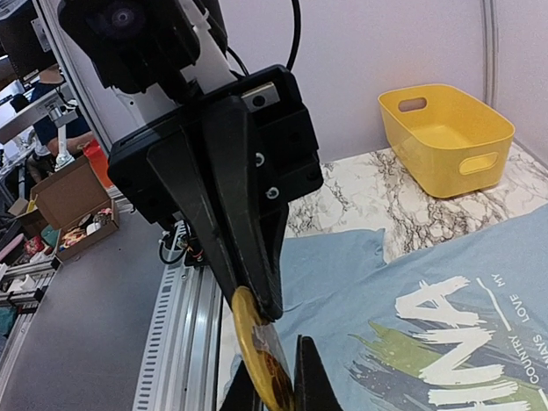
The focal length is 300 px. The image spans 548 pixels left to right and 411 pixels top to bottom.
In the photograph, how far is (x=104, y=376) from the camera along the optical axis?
1.267 feet

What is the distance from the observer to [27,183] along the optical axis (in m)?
2.605

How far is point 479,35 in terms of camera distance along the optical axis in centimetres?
57.4

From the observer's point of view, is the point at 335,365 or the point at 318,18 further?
the point at 318,18

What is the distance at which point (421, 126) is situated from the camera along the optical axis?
0.693 meters

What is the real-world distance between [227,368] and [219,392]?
3.6cm

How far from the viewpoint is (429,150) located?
0.443 m

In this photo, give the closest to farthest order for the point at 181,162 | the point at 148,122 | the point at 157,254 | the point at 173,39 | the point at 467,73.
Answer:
the point at 173,39 < the point at 181,162 < the point at 148,122 < the point at 157,254 < the point at 467,73

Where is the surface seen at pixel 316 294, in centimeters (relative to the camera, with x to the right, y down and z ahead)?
(6.2, 12.9, 42.4)

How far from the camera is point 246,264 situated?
96mm

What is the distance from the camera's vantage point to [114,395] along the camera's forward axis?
355 mm

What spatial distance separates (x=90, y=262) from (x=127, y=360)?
1.095 ft

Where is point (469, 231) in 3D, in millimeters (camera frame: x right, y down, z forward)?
(323, 43, 429)

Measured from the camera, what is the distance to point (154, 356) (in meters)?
0.404

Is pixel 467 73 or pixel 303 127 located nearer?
pixel 303 127

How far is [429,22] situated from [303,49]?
0.322 meters

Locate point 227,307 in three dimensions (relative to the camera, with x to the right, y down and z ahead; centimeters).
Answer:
(-7.1, 15.8, 44.7)

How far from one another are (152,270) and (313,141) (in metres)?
0.509

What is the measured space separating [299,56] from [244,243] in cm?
61.7

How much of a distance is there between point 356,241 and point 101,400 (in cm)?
48.7

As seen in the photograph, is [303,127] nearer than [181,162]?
No

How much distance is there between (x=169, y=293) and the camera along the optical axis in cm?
50.1

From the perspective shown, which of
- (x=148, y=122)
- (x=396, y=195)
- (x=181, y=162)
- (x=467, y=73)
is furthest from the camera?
(x=467, y=73)
